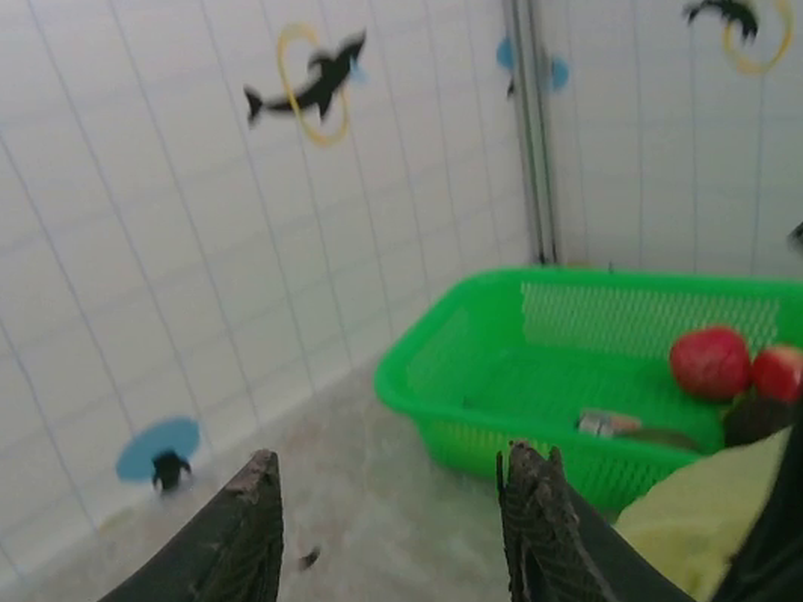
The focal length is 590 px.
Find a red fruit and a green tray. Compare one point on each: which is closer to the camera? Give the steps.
Red fruit: at (710, 358), depth ≈ 51.6 cm
Green tray: at (523, 349), depth ≈ 67.7 cm
Comparison: 51.6 < 67.7
Answer: red fruit
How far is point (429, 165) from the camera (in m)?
0.78
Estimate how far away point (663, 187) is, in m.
0.78
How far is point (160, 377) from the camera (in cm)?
60.0
